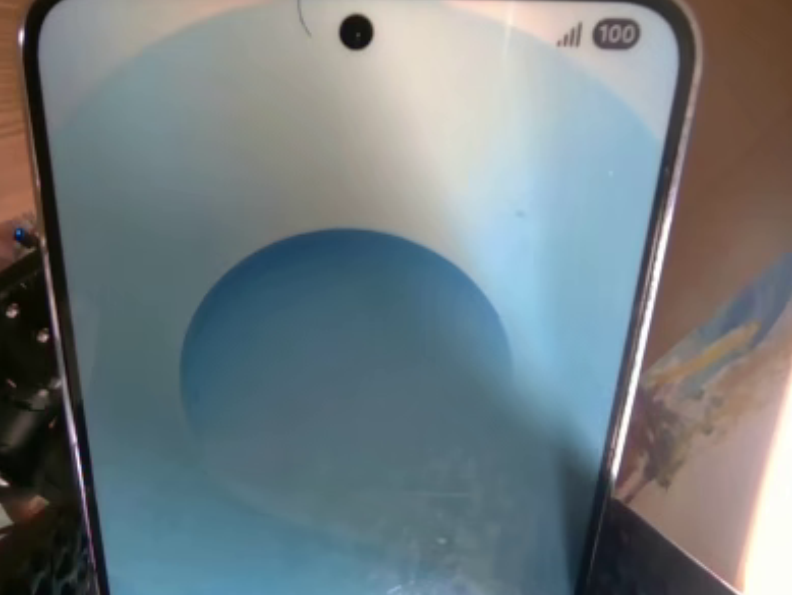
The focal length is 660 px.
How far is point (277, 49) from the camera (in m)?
0.07
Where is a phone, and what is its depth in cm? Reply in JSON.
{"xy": [359, 157], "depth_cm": 7.3}
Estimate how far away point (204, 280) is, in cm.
7.8
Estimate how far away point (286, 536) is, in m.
0.09
